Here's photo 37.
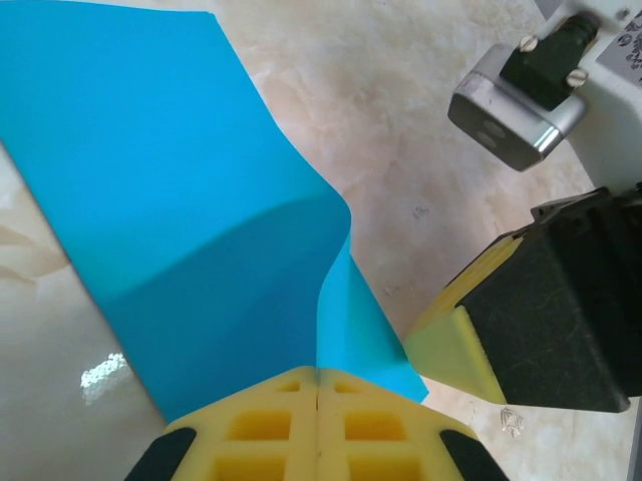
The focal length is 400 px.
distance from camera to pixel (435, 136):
243 mm
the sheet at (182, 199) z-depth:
134 mm
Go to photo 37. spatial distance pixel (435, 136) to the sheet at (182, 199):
171 mm
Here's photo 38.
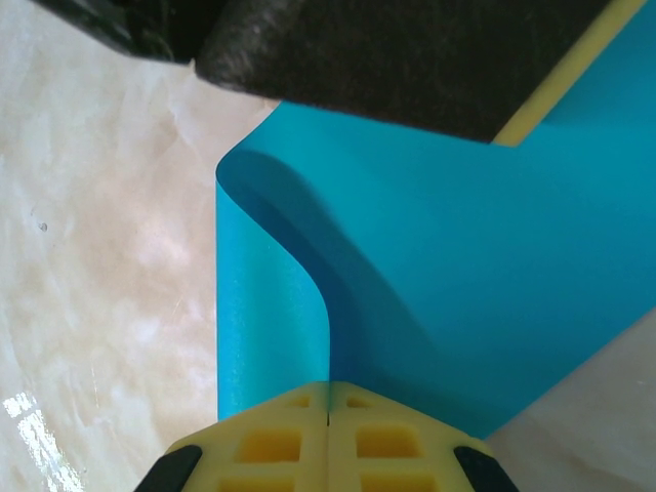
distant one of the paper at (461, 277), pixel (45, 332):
Pixel (45, 332)
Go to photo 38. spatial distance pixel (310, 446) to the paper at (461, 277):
49 mm
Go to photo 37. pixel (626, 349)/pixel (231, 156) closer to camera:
Pixel (626, 349)
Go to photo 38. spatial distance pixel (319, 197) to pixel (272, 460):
62 mm
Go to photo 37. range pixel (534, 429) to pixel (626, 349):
121 mm
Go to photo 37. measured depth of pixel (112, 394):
105 mm
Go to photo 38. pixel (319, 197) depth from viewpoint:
105 mm
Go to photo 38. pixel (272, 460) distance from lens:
72 mm
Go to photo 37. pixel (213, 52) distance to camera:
162 mm
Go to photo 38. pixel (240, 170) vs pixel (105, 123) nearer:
Pixel (240, 170)
